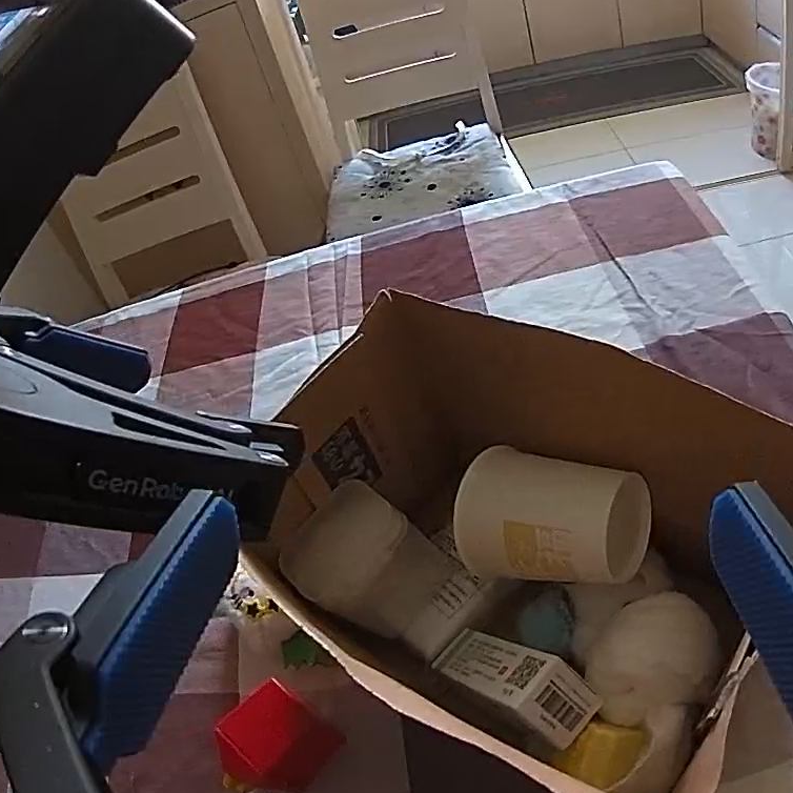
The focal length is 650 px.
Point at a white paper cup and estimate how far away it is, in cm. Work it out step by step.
Pixel: (529, 514)
Endpoints: (454, 509), (650, 520)
Size in pixels = √((650 − 454)² + (520 − 509)²) = 196 px
True size ≈ 9.4 cm
Distance from the camera = focal length × true size ÷ size in pixels = 650 × 9.4 ÷ 196 = 31.2 cm
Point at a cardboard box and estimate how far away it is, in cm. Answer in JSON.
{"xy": [424, 387], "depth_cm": 35.2}
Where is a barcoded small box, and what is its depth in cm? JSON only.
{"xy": [529, 680], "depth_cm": 24.2}
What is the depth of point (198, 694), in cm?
33.5
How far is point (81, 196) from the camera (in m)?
1.114
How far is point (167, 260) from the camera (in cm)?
122.2
